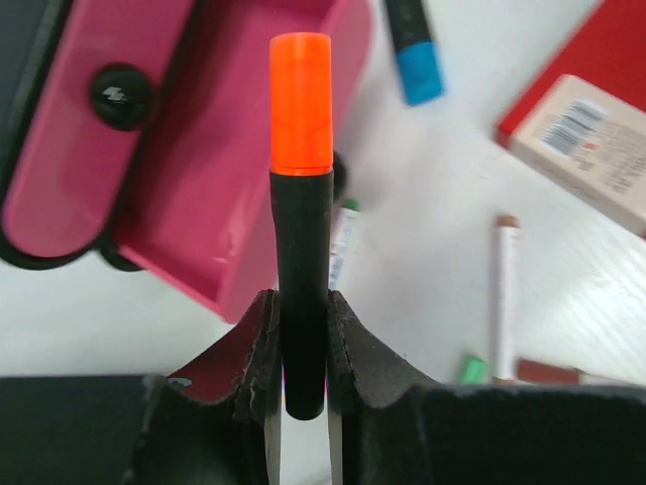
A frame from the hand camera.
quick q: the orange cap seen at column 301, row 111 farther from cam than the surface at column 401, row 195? no
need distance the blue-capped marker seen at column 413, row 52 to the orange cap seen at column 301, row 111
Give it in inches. Approximately 8.2 inches.
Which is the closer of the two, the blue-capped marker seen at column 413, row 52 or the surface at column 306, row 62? Going with the surface at column 306, row 62.
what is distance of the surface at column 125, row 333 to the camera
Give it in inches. Somewhere near 16.2 inches.
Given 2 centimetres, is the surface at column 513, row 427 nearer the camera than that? no
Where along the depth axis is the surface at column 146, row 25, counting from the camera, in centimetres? Maybe 19.8 centimetres.
